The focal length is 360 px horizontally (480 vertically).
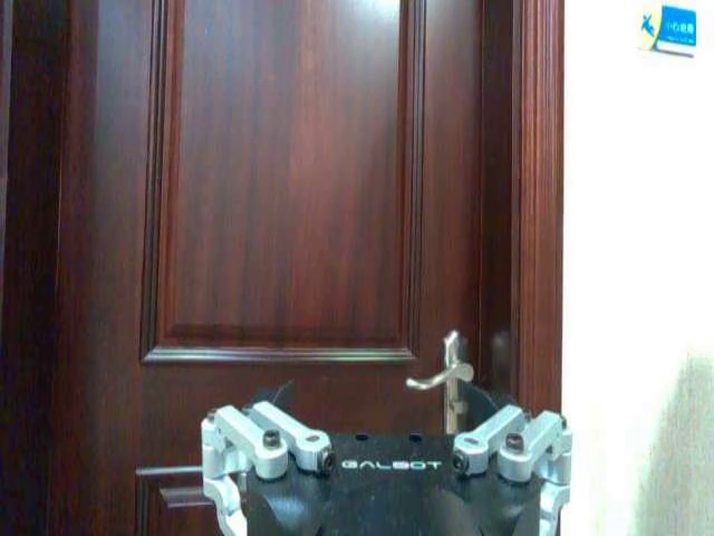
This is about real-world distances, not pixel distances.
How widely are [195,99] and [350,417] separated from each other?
458 millimetres

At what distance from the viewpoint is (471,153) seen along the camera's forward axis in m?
0.655

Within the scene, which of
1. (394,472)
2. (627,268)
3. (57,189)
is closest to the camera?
(394,472)

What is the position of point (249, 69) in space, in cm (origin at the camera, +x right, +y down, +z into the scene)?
(-18.7, -24.5, 60.0)

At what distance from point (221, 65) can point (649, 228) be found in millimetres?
735

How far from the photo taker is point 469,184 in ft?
2.140

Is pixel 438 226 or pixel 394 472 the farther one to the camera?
pixel 438 226

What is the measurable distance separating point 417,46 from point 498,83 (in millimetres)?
148

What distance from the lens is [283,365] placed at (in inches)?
22.79

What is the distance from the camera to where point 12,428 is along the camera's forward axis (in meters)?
0.458

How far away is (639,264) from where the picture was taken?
0.597 metres

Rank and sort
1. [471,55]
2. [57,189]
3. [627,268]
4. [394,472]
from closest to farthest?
[394,472] < [57,189] < [627,268] < [471,55]

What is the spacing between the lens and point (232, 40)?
0.598 metres

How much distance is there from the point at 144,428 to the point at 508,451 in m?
0.578

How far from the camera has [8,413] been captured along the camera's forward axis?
0.452m

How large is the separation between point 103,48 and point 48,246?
0.785 feet

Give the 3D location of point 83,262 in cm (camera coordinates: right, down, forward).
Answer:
(-41.8, -0.5, 54.1)

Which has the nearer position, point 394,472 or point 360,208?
point 394,472

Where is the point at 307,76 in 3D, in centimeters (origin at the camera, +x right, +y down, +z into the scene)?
(-9.3, -24.2, 61.6)

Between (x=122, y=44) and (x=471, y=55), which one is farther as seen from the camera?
(x=471, y=55)

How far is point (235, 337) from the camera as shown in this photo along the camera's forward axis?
1.893 ft

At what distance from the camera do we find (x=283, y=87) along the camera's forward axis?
1.997 feet

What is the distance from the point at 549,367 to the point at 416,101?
394 millimetres
